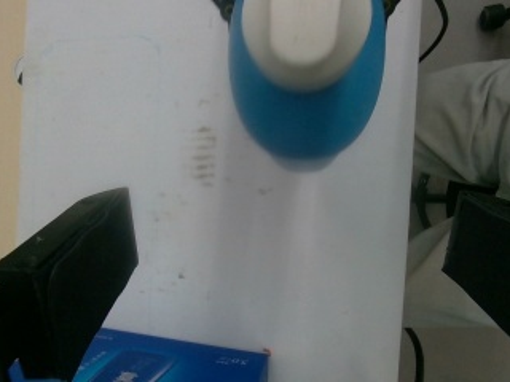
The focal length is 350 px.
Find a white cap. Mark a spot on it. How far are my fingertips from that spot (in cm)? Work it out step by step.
Where the fingertips would meet: pixel (284, 214), depth ≈ 11.4 cm
White cap: pixel (305, 35), depth ≈ 8.2 cm
Ahead = object depth - fingertip depth = 8.2 - 11.4 = -3.2 cm
Right of the fingertips ≈ 0.2 cm
Down from the fingertips ≈ -4.4 cm
Total distance = sqrt(ahead^2 + right^2 + down^2) = sqrt((-3.2)^2 + 0.2^2 + (-4.4)^2) = 5.4 cm
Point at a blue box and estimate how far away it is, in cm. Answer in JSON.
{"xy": [126, 357], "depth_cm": 37.4}
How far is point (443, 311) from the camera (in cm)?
48.8
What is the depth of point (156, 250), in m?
0.429
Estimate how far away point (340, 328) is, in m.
0.387
